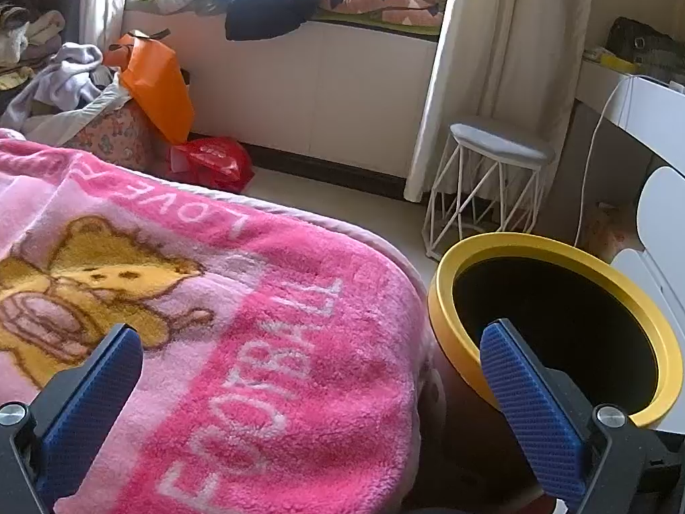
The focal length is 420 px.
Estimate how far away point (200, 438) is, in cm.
21.0
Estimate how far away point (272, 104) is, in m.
1.623
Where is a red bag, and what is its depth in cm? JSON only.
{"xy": [217, 163], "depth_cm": 151.8}
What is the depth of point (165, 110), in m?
1.475
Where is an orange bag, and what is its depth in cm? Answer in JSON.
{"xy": [146, 62], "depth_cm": 135.7}
